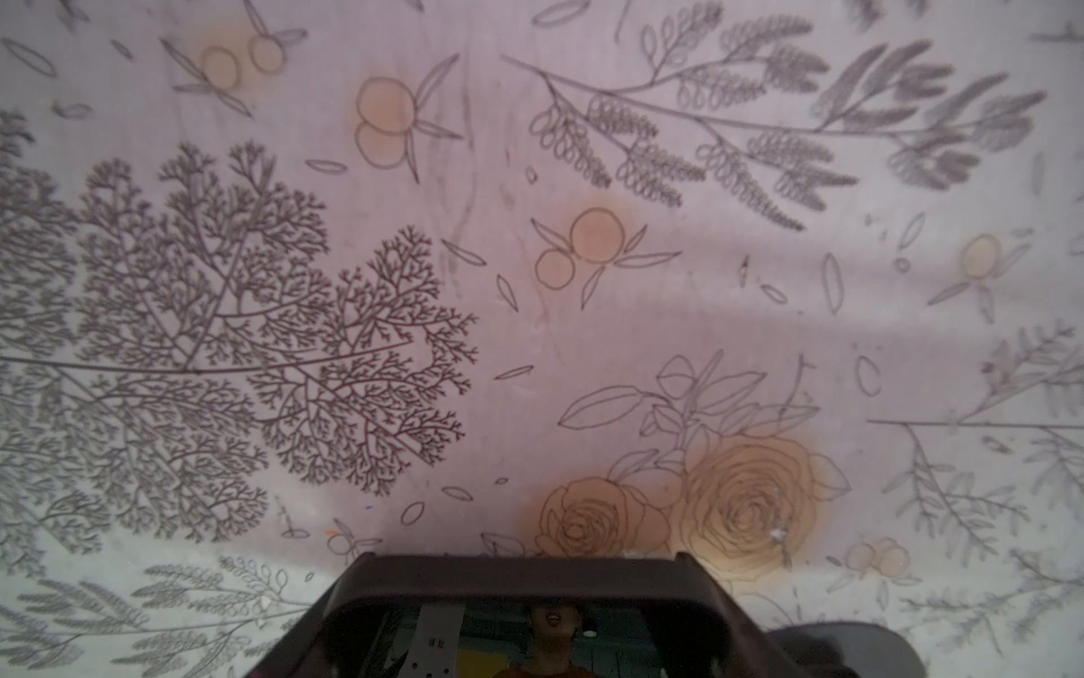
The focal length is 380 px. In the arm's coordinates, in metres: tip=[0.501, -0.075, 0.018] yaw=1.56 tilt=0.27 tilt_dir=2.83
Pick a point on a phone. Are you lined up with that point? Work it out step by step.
Phone: at (649, 639)
Where the gripper would land: (529, 565)
Error right in the picture ≈ 0.027 m
Error up in the picture ≈ -0.012 m
Picture right, in the arm's axes = (cos(yaw), sin(yaw)) = (cos(1.56), sin(1.56)) = (0.011, 1.000)
Picture up, in the arm's axes = (-sin(yaw), cos(yaw)) = (-1.000, 0.011)
Move = error right × picture right + error up × picture up = 0.027 × (0.011, 1.000) + (-0.012) × (-1.000, 0.011) = (0.012, 0.027) m
New position = tip + move = (0.501, -0.075) + (0.012, 0.027) = (0.513, -0.048) m
Length of the move = √(0.012² + 0.027²) = 0.030 m
Lined up (within 0.02 m)? 0.030 ≥ 0.02, so no
